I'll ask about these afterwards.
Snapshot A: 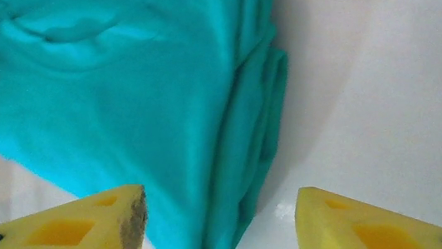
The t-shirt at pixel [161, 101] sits 6 cm from the gripper's fingertips.
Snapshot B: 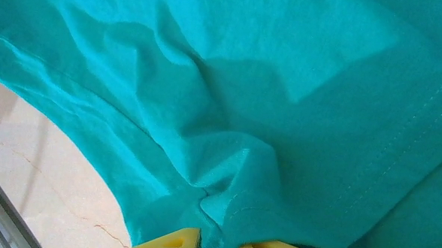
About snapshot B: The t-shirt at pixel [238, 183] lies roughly 3 cm from the fingertips.
